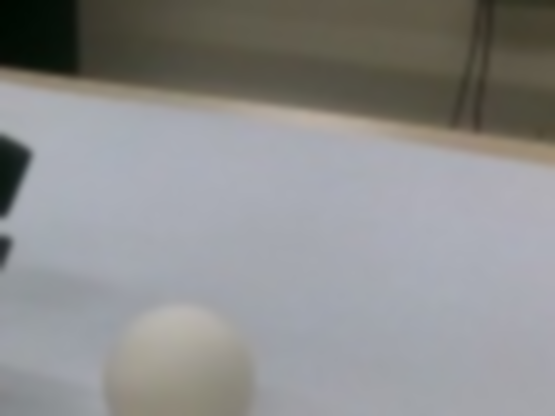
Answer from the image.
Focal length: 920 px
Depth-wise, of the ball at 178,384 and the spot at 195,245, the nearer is the ball at 178,384.
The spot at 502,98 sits 159 cm from the camera.
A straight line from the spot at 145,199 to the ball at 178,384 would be 21 cm long.
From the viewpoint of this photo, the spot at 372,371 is 28 cm away.
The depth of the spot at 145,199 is 42 cm.
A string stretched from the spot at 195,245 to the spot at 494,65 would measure 130 cm.
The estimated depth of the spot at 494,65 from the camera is 158 cm.
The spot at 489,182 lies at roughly 44 cm from the camera.
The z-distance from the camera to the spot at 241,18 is 175 cm.
